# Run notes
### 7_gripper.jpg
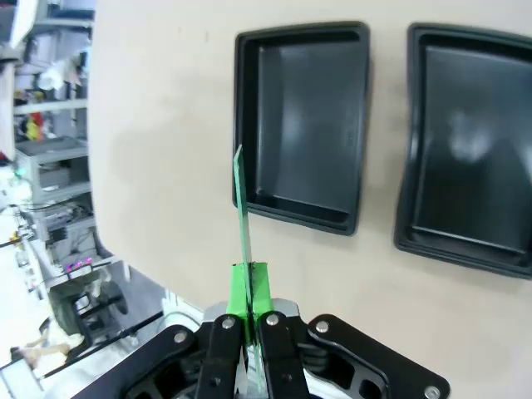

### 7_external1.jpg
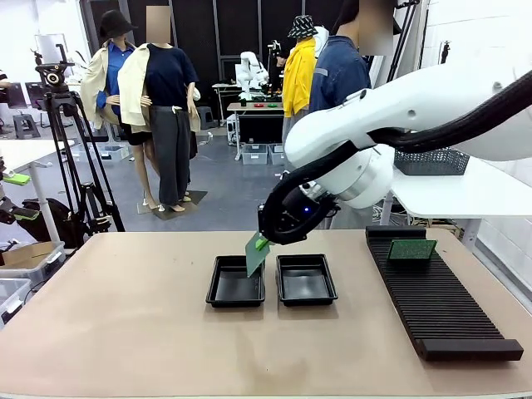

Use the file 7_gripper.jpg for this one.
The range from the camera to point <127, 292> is 259.4 centimetres.
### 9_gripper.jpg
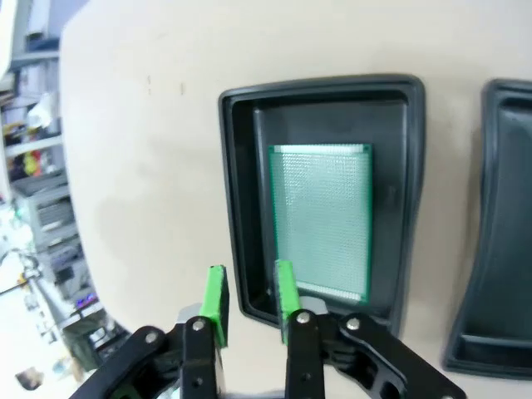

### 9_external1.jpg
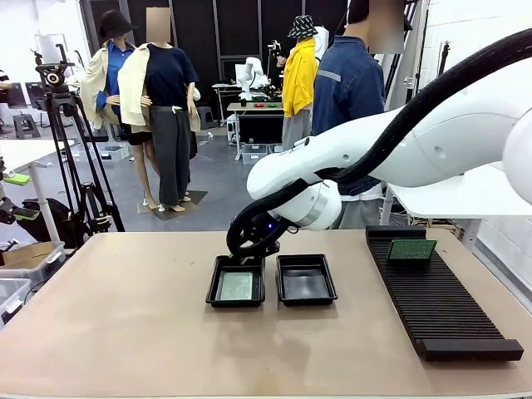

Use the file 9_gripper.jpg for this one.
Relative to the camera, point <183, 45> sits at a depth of 25.0 centimetres.
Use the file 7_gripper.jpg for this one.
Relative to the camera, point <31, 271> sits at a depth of 172.7 centimetres.
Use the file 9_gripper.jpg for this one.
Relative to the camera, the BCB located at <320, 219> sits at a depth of 22.3 centimetres.
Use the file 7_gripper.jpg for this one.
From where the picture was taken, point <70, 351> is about 210.6 centimetres away.
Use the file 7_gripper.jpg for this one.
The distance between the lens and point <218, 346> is 8.9 centimetres.
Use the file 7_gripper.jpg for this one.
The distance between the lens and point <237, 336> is 9.4 centimetres.
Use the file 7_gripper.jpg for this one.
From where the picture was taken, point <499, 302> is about 21.7 centimetres away.
